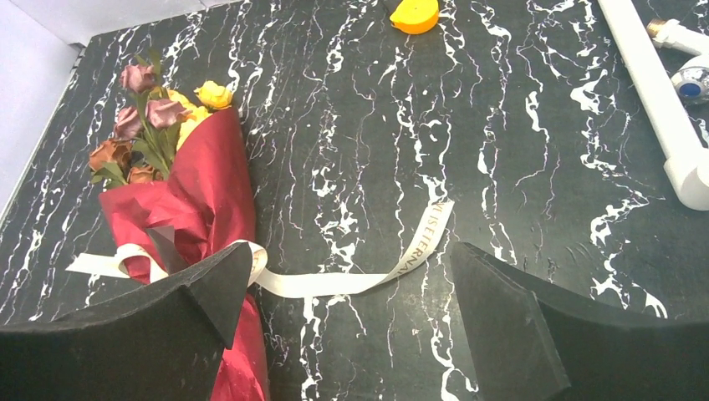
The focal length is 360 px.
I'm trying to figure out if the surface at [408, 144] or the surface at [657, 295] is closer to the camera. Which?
surface at [657, 295]

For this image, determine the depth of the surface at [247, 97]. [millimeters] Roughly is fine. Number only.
538

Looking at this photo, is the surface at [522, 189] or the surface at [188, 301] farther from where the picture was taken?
surface at [522, 189]

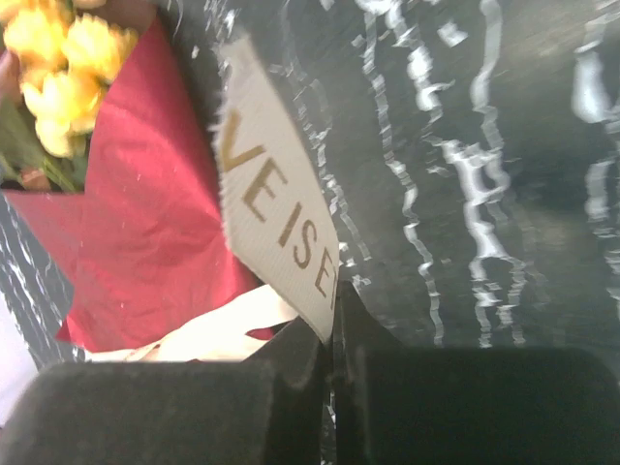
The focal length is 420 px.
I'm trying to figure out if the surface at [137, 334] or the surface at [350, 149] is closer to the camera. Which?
surface at [350, 149]

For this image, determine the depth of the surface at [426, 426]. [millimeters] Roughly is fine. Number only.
30

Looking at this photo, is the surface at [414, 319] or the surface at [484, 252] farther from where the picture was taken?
surface at [414, 319]

